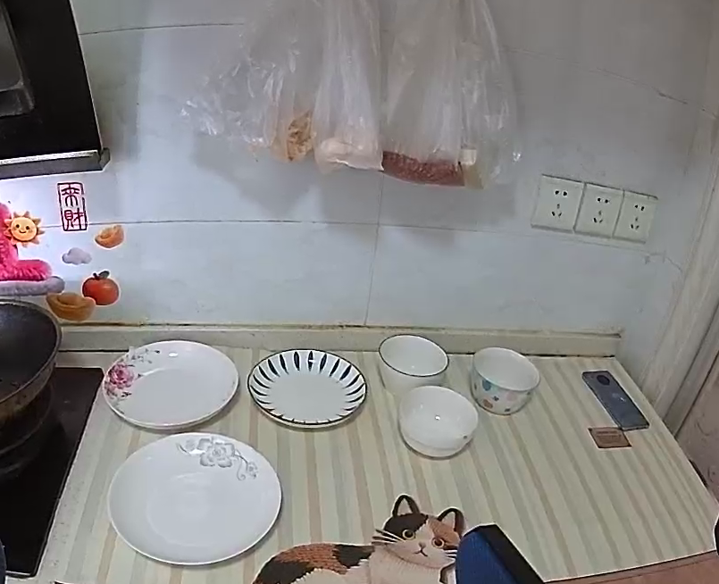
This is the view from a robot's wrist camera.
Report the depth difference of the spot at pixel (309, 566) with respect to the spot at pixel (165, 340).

About -332 mm.

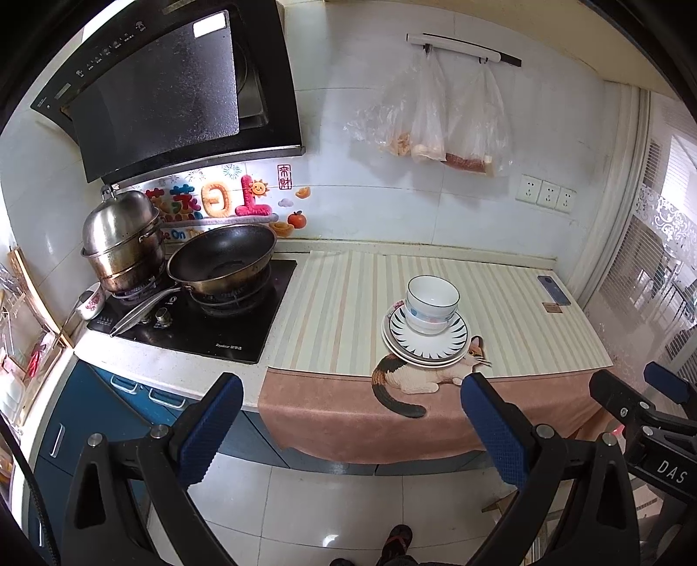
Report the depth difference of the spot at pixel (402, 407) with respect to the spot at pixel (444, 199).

About -284 mm.

